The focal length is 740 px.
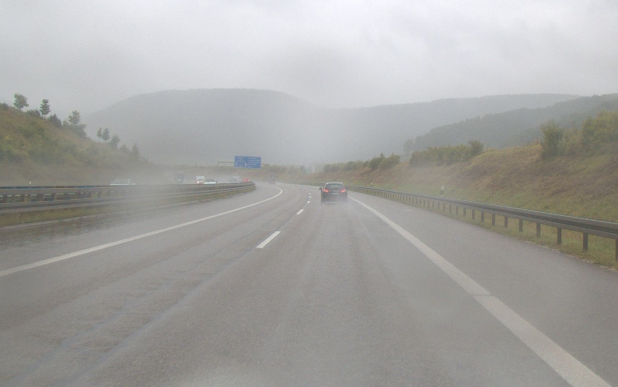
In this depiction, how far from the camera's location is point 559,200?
107ft

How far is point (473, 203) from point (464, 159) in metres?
30.0

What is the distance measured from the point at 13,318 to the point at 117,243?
10572mm

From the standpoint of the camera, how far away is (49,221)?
88.6ft

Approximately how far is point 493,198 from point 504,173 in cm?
776

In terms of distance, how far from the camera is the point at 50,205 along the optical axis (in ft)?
88.2

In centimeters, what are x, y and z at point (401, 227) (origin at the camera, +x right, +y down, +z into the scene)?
(317, 109, 2513)

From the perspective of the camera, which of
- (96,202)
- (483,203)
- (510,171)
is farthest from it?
(510,171)

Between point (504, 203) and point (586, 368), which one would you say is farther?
point (504, 203)

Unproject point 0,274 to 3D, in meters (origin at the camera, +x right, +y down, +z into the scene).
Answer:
(-5.07, 1.27, 12.66)

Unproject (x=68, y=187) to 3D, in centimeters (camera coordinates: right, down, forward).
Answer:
(-1072, -28, 3409)

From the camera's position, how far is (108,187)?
40458 mm

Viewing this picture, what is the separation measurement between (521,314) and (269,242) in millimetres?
10780

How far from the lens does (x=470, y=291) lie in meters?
10.3

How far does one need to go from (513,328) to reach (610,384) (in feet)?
6.97

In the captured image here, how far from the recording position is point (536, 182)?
134ft

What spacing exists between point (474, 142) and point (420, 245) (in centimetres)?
5919

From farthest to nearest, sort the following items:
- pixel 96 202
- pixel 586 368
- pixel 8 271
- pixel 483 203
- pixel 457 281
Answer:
1. pixel 483 203
2. pixel 96 202
3. pixel 8 271
4. pixel 457 281
5. pixel 586 368

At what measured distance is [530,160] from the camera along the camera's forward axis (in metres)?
49.8

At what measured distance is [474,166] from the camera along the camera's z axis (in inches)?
2598

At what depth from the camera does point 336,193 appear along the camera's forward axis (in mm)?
48755

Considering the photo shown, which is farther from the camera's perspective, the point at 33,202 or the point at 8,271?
the point at 33,202

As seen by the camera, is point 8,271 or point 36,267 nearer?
point 8,271
